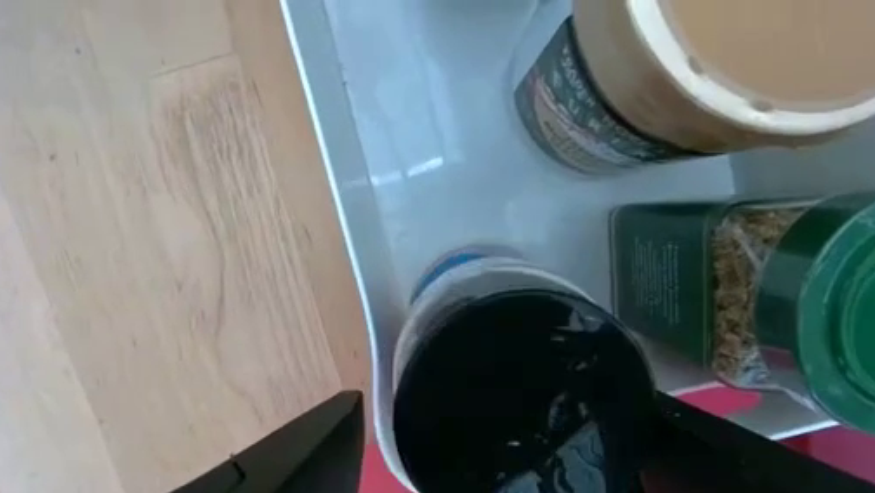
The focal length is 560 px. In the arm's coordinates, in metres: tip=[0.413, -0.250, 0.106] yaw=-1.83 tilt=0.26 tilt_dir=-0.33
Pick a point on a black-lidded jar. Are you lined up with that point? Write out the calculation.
Black-lidded jar: pixel (518, 408)
Going straight down, the gripper lands at: (495, 413)
Error right in the picture: about 0.002 m
Error up in the picture: about 0.006 m
Picture right, in the arm's axes = (cos(yaw), sin(yaw)) = (cos(-1.83), sin(-1.83)) = (-0.256, -0.967)
Picture up, in the arm's axes = (-sin(yaw), cos(yaw)) = (0.967, -0.256)
Move = error right * picture right + error up * picture up = 0.002 * (-0.256, -0.967) + 0.006 * (0.967, -0.256) = (0.005, -0.003) m
Goal = tip + move = (0.413, -0.250) + (0.005, -0.003) = (0.418, -0.253) m
Distance to move = sqrt(0.005^2 + (-0.003)^2) = 0.006 m
Lined up (within 0.02 m)? 0.006 < 0.02, so yes
